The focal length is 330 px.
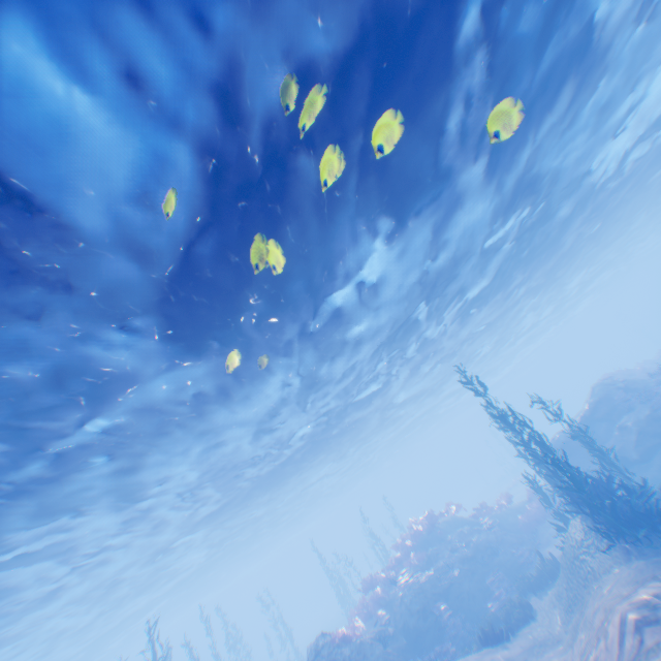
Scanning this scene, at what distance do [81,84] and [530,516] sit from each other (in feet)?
89.2

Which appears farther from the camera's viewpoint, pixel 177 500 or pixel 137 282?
pixel 177 500

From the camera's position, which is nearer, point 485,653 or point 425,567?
point 485,653

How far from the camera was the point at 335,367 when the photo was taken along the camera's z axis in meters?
17.2

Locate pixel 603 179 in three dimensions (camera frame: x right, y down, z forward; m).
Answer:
(15.46, -8.56, 18.70)

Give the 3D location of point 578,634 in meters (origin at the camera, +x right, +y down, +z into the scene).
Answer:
(6.24, 7.64, 8.30)

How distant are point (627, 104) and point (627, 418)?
15.1 m

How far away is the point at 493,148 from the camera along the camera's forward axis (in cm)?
1115

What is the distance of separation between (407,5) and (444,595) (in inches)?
898

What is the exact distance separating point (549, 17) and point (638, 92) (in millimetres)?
9153

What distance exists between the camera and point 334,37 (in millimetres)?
6145

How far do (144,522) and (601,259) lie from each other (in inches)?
1821

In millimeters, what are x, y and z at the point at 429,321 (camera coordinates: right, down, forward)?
(5950, -530, 19938)

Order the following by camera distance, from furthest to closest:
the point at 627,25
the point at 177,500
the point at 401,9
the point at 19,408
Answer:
the point at 177,500
the point at 627,25
the point at 19,408
the point at 401,9

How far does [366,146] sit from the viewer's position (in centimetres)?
828

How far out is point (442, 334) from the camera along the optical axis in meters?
23.2

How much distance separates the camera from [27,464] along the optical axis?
32.4 ft

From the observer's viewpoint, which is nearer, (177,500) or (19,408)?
(19,408)

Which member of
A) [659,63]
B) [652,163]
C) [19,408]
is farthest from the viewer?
[652,163]

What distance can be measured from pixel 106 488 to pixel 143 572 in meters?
18.1

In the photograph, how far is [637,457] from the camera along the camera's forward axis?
16.8 m

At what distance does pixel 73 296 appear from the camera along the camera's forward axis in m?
6.99

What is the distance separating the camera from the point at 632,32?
424 inches
